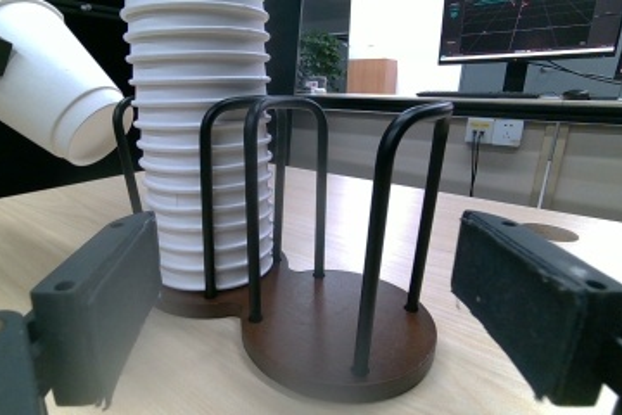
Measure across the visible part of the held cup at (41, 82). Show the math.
Real size: about 7.8 cm
Endpoints: (14, 129), (71, 32)
Size in the image = sqrt((71 - 14)^2 + (129 - 32)^2) = 113 px
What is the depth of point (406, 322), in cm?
20.4
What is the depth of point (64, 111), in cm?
24.0
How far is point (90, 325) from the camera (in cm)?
6.2
